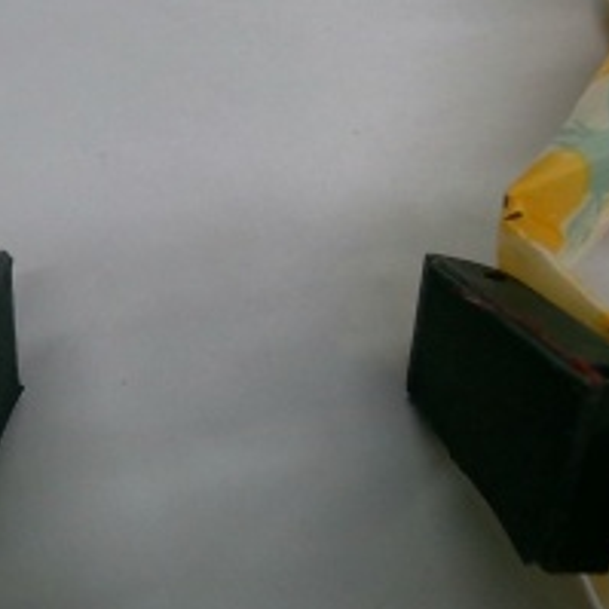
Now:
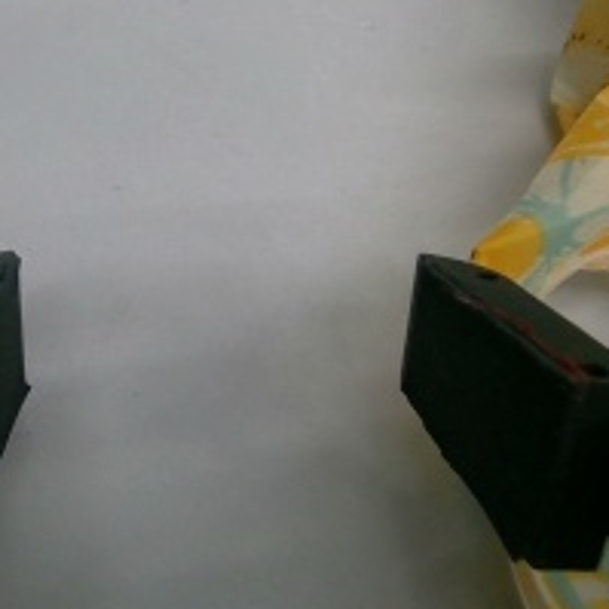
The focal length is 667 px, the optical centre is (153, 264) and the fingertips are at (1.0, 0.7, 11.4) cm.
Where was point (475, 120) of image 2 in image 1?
[515, 34]
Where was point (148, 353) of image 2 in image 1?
[140, 337]
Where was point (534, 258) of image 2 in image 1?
[579, 197]
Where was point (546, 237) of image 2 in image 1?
[593, 171]
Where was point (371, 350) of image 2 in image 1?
[390, 316]
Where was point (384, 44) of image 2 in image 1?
out of view
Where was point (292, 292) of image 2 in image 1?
[298, 255]
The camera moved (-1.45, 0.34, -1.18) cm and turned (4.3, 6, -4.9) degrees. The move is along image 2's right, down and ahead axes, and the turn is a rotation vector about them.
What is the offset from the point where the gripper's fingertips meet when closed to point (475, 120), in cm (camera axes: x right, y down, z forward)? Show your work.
In image 1: (515, 34)
Lens distortion: small
Corrected for the turn = (515, 34) rotated by (-4.3, -6, 4.9) degrees = (438, 125)
Disparity in x = 438 - 475 = -37 px
Pixels from centre = 438 - 153 = 285 px
Depth = (focal length * move right - pixels from centre * move ahead) / disparity = (667 * (-1.45) - 285 * (-1.18)) / (-37) = (-967.15 - (-336.3)) / (-37) = -630.85 / (-37) = 17.1 cm
Right of the camera = (x - centre x) * depth / focal length = (475 - 153) * 17.1 / 667 = 8.3 cm
Down from the camera = (y - centre y) * depth / focal length = (120 - 264) * 17.1 / 667 = -3.7 cm
Offset = (right, down, depth) - fingertips = (8.3, -3.7, 17.1) - (1.0, 0.7, 11.4) = (7.3, -4.4, 5.7) cm
Would closing now pinch that exact spot? no
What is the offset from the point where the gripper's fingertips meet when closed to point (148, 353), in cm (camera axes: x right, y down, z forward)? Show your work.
In image 1: (140, 337)
Lens distortion: small
Corrected for the turn = (140, 337) rotated by (-4.3, -6, 4.9) degrees = (61, 385)
Disparity in x = 61 - 148 = -87 px
Pixels from centre = 61 - 153 = -92 px
Depth = (focal length * move right - pixels from centre * move ahead) / disparity = (667 * (-1.45) - (-92) * (-1.18)) / (-87) = (-967.15 - 108.56) / (-87) = -1075.71 / (-87) = 12.4 cm
Right of the camera = (x - centre x) * depth / focal length = (148 - 153) * 12.4 / 667 = -0.1 cm
Down from the camera = (y - centre y) * depth / focal length = (353 - 264) * 12.4 / 667 = 1.7 cm
Offset = (right, down, depth) - fingertips = (-0.1, 1.7, 12.4) - (1.0, 0.7, 11.4) = (-1.1, 1.0, 1.0) cm
Would closing now pinch that exact spot? maybe
